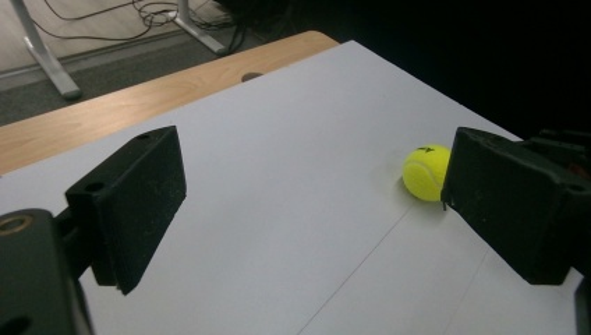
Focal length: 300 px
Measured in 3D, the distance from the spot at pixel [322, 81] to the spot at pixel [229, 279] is 36.4 centimeters.
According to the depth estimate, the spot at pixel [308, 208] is 33.5 centimeters from the camera.
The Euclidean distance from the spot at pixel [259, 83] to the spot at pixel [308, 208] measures 23.8 centimeters.
